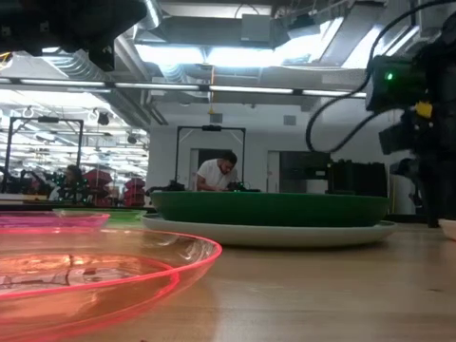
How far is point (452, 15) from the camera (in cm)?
39.5
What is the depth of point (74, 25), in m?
0.314
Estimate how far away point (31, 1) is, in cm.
26.8
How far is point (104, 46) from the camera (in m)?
0.365
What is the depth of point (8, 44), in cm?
34.0
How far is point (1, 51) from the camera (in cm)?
35.5
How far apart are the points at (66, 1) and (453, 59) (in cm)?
47.1
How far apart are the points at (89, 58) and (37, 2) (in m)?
0.130
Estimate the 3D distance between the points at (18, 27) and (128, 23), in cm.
11.1
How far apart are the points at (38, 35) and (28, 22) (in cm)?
1.4
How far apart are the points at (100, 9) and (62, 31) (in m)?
0.058
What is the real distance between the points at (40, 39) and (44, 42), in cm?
0.5
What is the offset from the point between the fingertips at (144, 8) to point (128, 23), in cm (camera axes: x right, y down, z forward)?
-1.9, 1.5, 0.3
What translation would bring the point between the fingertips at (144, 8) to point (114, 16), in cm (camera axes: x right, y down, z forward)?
-2.9, 1.6, -1.3
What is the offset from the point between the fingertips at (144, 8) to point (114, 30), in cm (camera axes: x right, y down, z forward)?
-3.6, 2.3, 0.5
